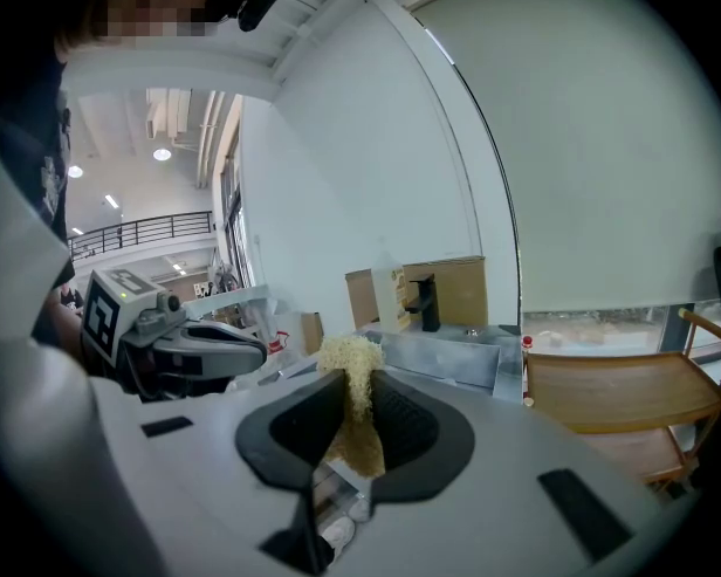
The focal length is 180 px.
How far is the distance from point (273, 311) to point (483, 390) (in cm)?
126.4

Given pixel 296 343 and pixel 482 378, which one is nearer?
pixel 482 378

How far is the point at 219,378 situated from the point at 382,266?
1.570 feet

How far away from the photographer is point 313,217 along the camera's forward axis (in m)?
0.990

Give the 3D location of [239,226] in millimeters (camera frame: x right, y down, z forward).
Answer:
(-2449, -1249, 3061)

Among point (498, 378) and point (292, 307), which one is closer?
point (498, 378)

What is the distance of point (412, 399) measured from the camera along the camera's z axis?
68 millimetres

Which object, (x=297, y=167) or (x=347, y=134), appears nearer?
(x=347, y=134)

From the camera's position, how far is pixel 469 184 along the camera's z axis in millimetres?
428

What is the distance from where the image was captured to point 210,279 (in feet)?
13.760

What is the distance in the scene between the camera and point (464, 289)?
0.503 meters

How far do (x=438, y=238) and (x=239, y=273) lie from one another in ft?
13.994

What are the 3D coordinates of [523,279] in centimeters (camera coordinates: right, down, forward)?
(61.5, -3.4, 52.4)

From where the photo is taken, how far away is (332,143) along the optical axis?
2.534ft

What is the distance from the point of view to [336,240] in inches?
35.31

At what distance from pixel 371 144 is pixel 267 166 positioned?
1216 millimetres

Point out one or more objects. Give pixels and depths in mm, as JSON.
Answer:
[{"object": "sponge", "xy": [354, 364], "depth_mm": 103}]

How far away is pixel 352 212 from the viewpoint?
2.575 ft
